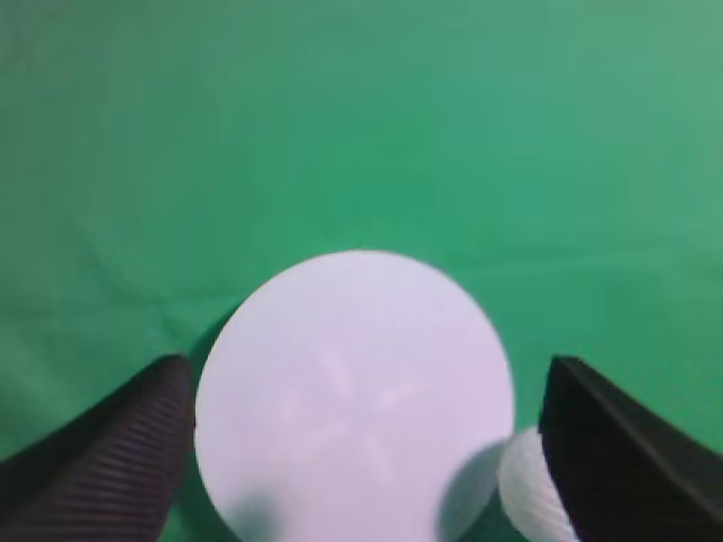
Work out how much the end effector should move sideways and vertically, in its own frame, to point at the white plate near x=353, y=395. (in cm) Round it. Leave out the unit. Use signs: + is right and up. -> -1, -5
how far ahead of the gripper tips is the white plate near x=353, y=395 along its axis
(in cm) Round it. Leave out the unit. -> 7
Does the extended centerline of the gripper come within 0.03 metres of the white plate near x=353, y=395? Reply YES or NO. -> NO
